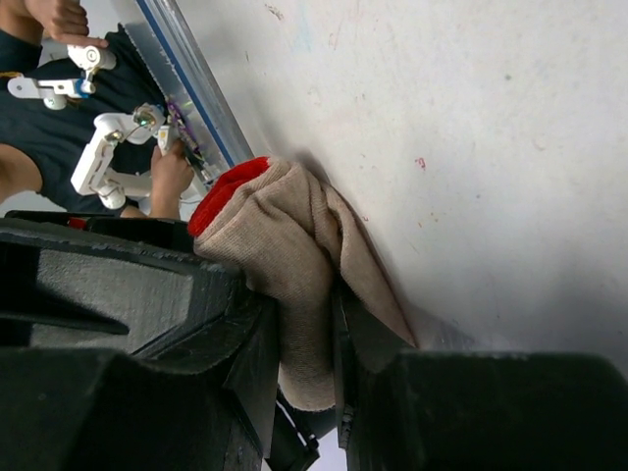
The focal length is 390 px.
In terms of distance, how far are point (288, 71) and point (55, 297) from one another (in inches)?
3.57

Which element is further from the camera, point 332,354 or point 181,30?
point 181,30

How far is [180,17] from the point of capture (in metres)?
0.181

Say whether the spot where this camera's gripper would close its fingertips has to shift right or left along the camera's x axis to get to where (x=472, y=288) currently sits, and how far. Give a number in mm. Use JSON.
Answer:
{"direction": "right", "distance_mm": 35}

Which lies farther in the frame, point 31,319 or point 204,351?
point 31,319

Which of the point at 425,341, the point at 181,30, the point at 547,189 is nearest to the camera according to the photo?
the point at 547,189

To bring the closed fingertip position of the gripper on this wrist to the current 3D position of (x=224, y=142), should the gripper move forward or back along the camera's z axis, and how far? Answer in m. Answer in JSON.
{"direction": "forward", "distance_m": 0.123}

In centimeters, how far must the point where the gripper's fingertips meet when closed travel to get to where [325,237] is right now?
3.5

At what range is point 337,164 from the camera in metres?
0.104

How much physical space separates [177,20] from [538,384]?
0.214 meters

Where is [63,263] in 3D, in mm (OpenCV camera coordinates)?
(-73, 8, 108)

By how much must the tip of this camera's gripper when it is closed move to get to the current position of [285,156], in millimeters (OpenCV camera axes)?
(-9, -49, 2)

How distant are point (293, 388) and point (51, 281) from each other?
0.264ft

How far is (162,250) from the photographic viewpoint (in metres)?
0.108

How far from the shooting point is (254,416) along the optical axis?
0.087 metres

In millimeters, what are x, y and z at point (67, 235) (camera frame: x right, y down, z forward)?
(-71, 0, 106)

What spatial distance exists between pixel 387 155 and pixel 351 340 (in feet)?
0.130

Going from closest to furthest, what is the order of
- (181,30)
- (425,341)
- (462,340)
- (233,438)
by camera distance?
(233,438) < (462,340) < (425,341) < (181,30)

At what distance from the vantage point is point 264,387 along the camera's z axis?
0.101 m

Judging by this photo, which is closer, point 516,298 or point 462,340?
point 516,298

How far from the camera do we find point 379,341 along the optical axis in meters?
0.082

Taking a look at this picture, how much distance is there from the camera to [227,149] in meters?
0.275

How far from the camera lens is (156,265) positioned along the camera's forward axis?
0.342 feet

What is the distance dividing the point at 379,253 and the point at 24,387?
92mm

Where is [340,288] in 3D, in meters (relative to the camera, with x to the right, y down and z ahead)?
(0.006, 0.018, 0.123)

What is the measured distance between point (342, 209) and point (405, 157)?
1.77 inches

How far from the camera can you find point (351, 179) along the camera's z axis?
0.101 meters
